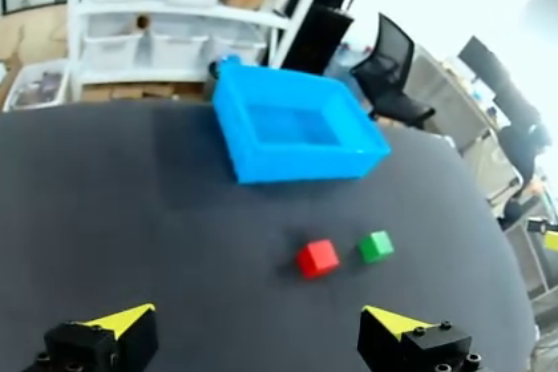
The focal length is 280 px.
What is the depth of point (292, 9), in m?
1.287
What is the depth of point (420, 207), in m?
0.463
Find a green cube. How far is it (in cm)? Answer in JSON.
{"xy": [376, 246], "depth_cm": 33.0}
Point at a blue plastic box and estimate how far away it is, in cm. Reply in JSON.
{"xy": [294, 126], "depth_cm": 44.2}
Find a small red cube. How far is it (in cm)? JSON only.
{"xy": [318, 259], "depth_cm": 28.9}
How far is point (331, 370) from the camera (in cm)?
25.5
